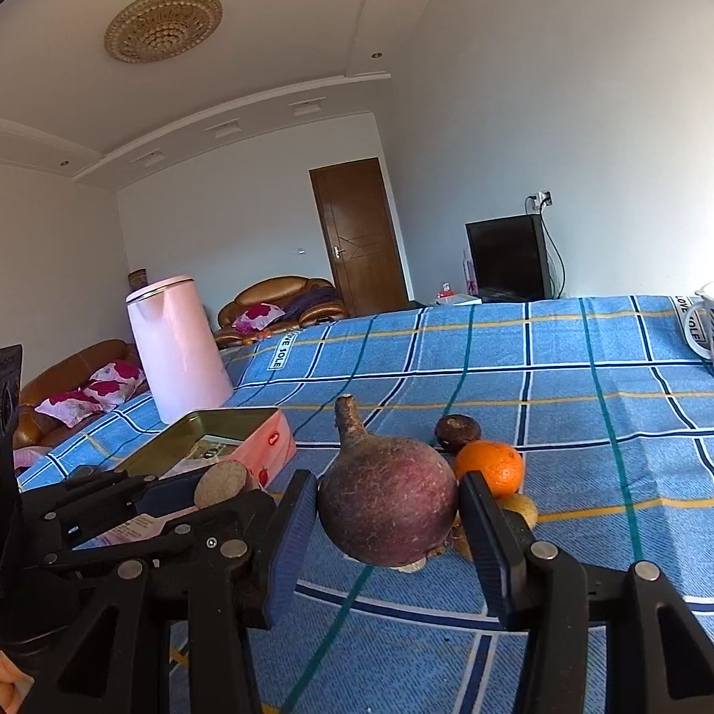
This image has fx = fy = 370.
Operator: What distance separates the beet @ <387, 500> from the camera (centimeters)? A rough figure will do. Leave out the unit.
Robot: 10
Operator: Estimate the beet @ <387, 500>'s real width, not how big it looks in the image. (in centimeters) A rough figure will do. Leave out the unit.
Robot: 4
